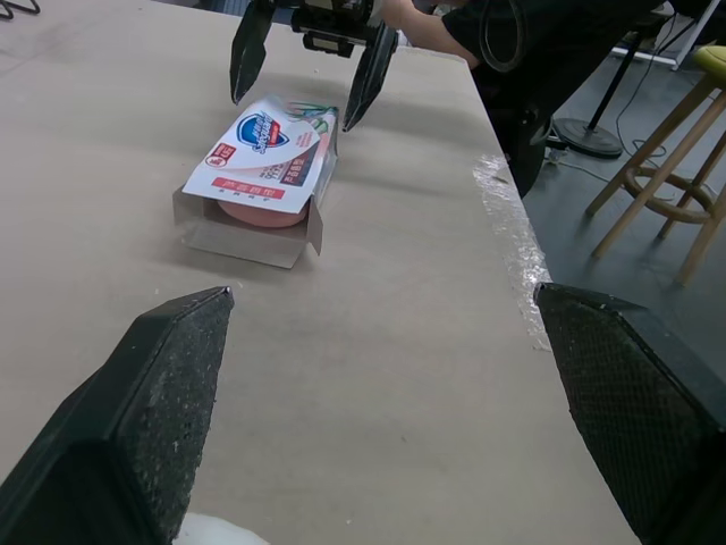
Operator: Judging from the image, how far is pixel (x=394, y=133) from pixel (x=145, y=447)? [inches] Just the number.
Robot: 13.5
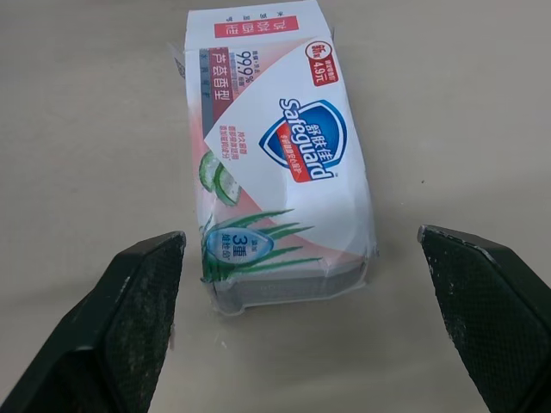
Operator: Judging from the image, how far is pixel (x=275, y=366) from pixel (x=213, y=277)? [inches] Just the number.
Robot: 1.6
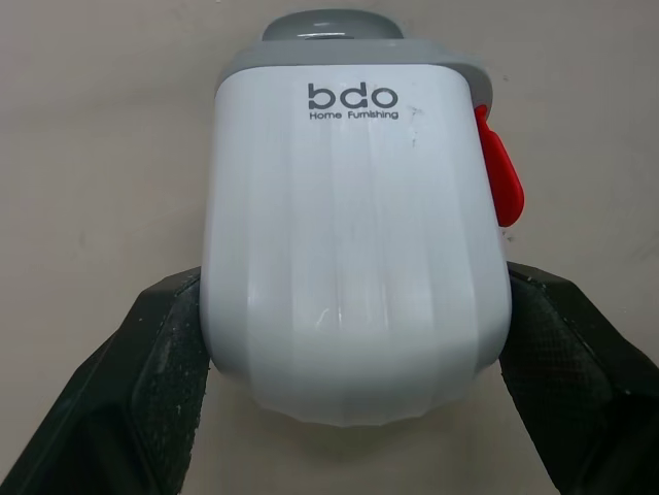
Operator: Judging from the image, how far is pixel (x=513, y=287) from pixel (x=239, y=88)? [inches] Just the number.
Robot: 3.0
